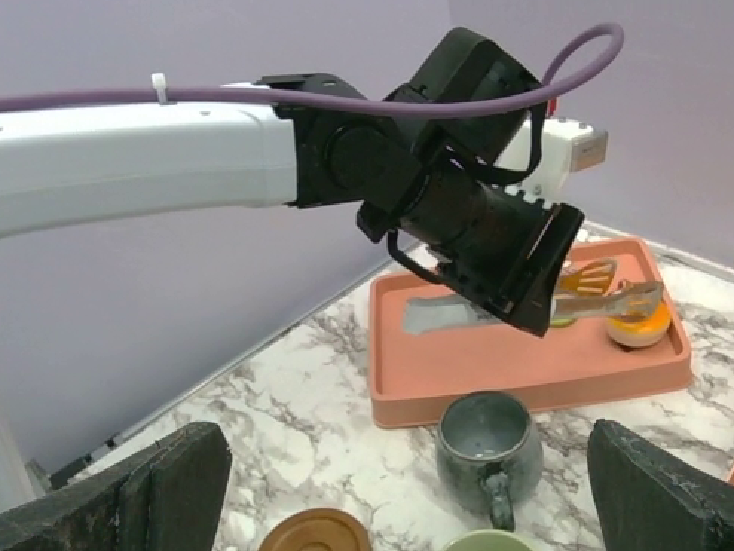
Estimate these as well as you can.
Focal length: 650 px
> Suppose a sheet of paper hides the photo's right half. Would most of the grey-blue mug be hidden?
yes
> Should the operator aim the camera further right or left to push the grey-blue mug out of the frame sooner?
left
